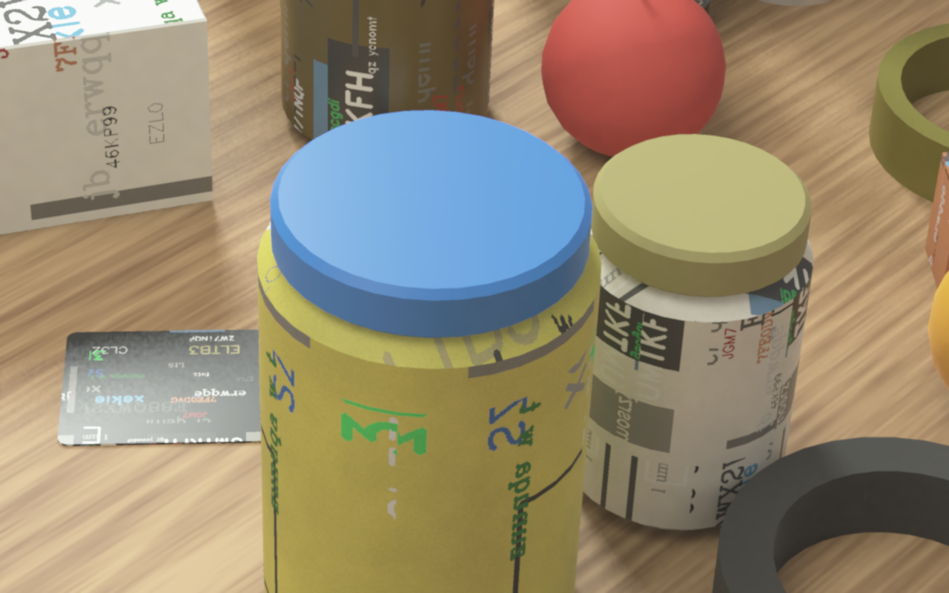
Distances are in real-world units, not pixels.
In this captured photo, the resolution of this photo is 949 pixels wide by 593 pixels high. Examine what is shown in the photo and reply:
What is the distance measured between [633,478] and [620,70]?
18.1cm

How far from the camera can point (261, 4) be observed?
962 mm

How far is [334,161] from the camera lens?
0.638m

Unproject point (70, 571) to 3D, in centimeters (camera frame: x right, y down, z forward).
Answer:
(-11.4, 7.8, 71.5)

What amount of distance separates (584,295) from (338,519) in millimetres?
86

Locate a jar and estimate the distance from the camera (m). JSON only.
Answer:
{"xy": [425, 360], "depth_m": 0.605}

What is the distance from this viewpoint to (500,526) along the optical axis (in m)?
0.643

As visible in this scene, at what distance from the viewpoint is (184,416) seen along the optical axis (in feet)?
2.522

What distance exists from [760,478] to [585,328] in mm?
115

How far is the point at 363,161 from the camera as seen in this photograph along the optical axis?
63.8 cm

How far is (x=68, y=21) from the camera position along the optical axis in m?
0.811

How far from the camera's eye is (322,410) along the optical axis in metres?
0.624

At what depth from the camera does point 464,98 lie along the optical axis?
874mm

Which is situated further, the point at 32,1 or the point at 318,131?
the point at 318,131

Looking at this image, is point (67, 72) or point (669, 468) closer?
point (669, 468)

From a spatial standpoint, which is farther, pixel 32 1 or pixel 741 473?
pixel 32 1

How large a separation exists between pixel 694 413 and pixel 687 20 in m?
0.201

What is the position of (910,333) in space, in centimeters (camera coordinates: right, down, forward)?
(14.1, 1.2, 81.6)
